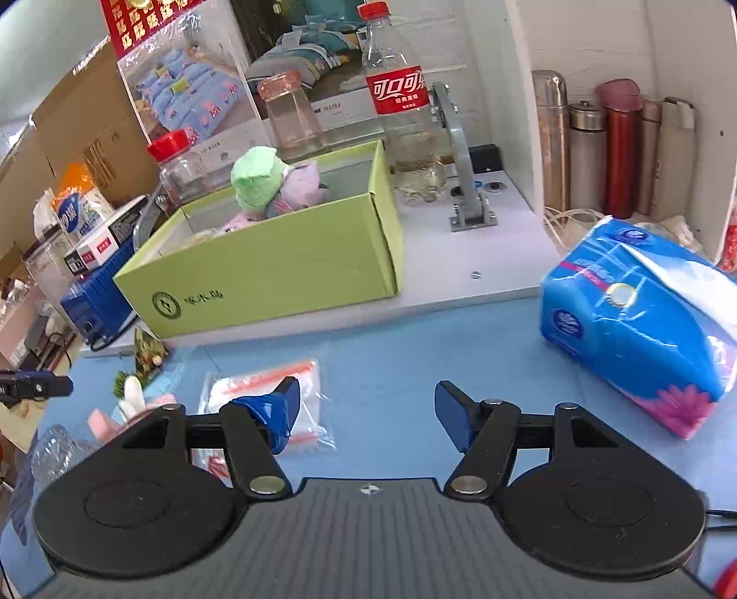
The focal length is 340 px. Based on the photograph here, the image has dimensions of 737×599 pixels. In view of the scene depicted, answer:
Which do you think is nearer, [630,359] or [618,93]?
[630,359]

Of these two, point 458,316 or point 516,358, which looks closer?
point 516,358

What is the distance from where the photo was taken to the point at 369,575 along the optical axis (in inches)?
1.41

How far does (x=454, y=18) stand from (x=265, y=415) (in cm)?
49.7

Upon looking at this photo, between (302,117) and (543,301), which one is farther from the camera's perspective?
(302,117)

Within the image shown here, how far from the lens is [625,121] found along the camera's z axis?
34.2 cm

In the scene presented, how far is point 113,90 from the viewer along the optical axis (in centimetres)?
37.8

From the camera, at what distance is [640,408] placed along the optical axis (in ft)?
0.491

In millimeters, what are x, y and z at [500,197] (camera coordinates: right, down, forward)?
(143, -113, 347)

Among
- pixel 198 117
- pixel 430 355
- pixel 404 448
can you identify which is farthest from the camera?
pixel 198 117

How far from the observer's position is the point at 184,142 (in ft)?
1.206

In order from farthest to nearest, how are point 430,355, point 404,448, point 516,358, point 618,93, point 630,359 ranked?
point 618,93 > point 430,355 > point 516,358 > point 404,448 > point 630,359

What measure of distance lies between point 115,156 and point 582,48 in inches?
31.39

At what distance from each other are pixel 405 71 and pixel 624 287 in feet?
0.892

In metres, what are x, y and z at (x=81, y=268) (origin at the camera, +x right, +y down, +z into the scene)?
(-0.428, -0.048, 0.371)

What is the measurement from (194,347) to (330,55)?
1.321 feet

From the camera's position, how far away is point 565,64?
0.346m

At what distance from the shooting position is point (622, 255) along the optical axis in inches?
6.36

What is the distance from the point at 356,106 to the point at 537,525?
492 millimetres

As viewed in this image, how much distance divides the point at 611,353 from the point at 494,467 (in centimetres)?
14.0

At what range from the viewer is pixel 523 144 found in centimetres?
29.0

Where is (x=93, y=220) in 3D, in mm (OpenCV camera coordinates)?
(-518, -150, 473)

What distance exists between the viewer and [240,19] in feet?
1.075
